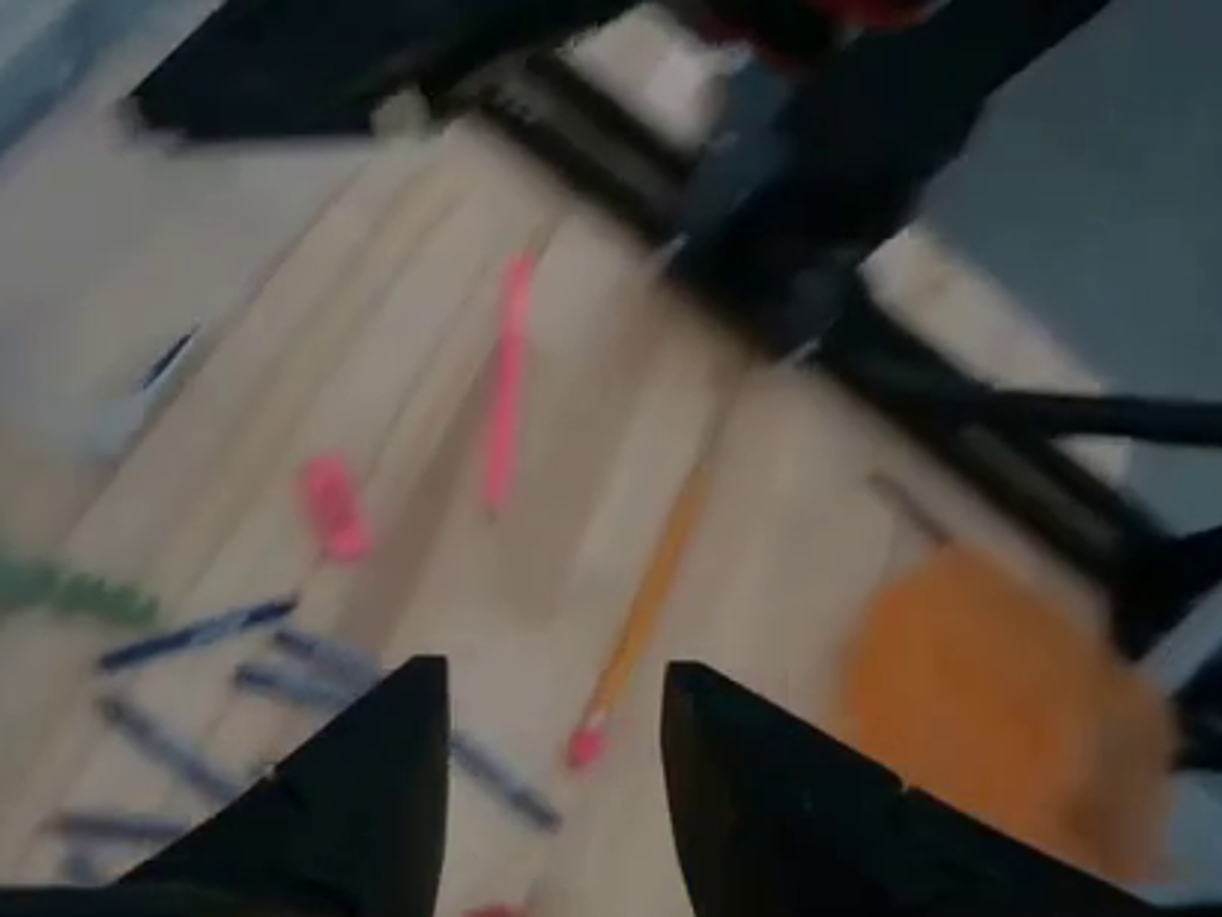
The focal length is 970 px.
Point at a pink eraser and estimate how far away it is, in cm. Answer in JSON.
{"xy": [330, 488], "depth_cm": 45.9}
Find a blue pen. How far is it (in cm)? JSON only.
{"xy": [216, 628], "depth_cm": 41.5}
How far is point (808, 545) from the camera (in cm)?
58.1
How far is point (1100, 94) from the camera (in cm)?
280.6
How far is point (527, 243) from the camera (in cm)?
56.4
